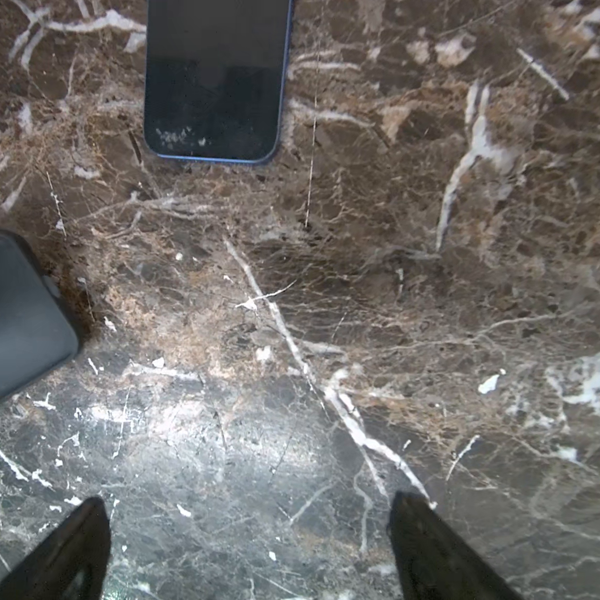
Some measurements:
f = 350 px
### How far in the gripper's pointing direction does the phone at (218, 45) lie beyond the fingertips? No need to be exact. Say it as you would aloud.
Six inches

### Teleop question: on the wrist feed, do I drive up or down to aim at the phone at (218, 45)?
Up

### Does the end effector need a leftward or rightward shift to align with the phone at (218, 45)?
Left

